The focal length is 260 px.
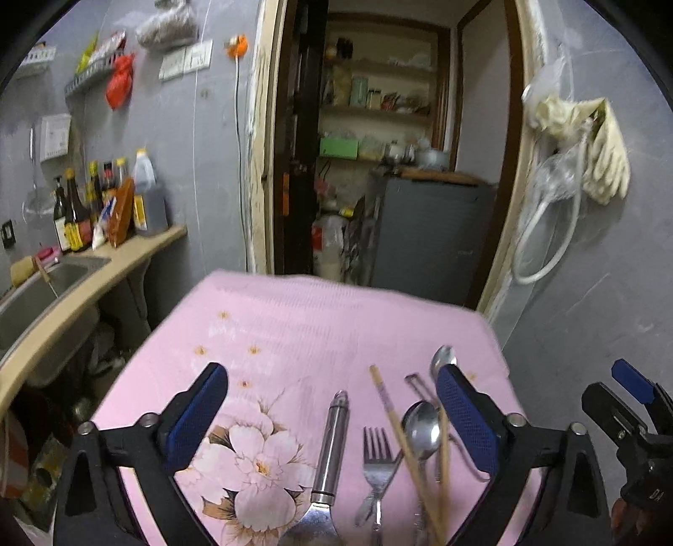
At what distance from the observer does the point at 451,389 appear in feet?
0.316

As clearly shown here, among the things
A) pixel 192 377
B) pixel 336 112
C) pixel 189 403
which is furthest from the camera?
pixel 336 112

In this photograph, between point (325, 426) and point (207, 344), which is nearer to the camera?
point (325, 426)

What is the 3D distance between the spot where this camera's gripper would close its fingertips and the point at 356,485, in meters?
0.133

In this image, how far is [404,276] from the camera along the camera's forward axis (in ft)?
3.470

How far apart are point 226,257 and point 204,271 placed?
99 millimetres

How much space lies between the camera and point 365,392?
256mm

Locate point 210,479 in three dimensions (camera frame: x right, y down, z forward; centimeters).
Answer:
(-10.3, 15.8, 15.8)

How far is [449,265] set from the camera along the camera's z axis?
3.359ft

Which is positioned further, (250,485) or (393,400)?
(393,400)

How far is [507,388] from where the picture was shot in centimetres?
25.8

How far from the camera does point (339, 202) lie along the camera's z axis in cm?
183.3

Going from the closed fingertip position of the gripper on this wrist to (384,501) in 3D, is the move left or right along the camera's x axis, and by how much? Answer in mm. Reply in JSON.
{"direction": "right", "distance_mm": 42}

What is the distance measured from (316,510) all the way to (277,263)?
2.347 ft

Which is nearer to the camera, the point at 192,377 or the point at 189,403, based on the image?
the point at 189,403

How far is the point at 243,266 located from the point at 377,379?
0.557m

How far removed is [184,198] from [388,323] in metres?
0.635

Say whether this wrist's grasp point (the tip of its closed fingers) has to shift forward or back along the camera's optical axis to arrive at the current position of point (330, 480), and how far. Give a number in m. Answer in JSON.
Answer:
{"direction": "forward", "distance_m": 0.041}

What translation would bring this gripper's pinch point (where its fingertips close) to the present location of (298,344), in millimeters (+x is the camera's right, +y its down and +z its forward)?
(-41, 27, 175)

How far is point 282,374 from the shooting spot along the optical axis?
0.267 metres

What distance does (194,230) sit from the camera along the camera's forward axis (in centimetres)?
65.6

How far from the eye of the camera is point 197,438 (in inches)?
2.92

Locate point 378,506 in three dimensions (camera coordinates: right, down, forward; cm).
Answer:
(3.7, 17.2, 15.4)

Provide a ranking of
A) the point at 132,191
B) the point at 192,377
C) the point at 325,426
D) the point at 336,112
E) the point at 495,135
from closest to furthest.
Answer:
the point at 325,426, the point at 192,377, the point at 132,191, the point at 495,135, the point at 336,112

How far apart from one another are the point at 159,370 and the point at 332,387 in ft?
0.663

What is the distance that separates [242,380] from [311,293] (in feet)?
0.565

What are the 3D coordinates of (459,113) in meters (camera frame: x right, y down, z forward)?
(0.801, -1.132, 1.190)
